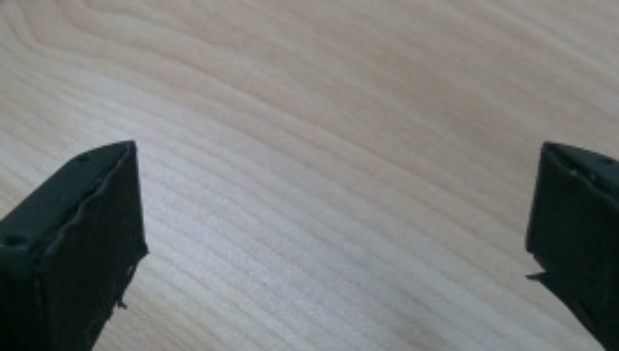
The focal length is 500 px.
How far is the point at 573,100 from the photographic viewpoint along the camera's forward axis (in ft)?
0.587

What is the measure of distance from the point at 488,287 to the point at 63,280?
0.394ft

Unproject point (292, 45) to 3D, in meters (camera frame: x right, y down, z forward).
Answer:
(-0.007, -0.049, 0.185)

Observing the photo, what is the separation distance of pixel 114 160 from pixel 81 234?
0.69 inches

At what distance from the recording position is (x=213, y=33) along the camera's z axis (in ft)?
0.612

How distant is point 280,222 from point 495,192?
6.9 centimetres

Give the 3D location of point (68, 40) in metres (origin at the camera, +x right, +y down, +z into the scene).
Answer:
(-0.091, -0.051, 0.183)

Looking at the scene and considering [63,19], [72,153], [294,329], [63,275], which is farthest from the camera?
[63,19]

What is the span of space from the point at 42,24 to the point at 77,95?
0.128ft

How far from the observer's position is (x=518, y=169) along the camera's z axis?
0.548 ft

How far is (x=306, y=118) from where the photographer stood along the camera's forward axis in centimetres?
17.3

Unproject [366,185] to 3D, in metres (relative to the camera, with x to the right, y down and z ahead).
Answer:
(0.018, 0.003, 0.163)

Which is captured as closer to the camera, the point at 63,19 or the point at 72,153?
the point at 72,153

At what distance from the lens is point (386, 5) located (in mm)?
195

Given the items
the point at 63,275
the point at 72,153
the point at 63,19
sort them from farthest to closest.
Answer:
the point at 63,19
the point at 72,153
the point at 63,275

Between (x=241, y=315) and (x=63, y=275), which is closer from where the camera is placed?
(x=63, y=275)

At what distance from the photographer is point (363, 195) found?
16.2 centimetres

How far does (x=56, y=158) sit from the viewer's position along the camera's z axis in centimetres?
16.3

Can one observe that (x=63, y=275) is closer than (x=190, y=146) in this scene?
Yes

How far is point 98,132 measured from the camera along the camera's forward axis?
0.167 metres

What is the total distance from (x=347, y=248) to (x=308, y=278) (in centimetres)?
1.5

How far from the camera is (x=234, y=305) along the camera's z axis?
0.146 metres

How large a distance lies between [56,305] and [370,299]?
98 millimetres
